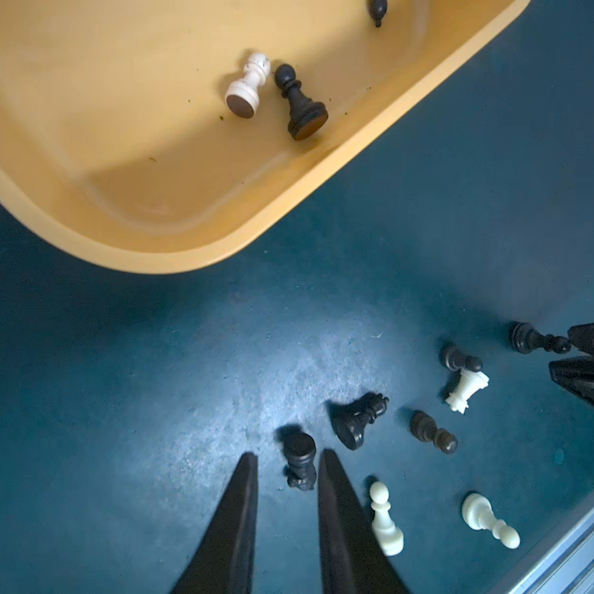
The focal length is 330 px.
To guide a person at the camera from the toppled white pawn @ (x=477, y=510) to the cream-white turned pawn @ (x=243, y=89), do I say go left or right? Left.
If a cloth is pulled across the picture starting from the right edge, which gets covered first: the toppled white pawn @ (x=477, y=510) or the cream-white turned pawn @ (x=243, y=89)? The toppled white pawn.
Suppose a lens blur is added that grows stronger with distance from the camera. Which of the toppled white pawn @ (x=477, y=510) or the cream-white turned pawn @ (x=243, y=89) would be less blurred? The cream-white turned pawn.
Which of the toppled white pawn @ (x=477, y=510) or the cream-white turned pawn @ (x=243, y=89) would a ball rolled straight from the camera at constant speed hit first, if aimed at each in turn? The cream-white turned pawn.
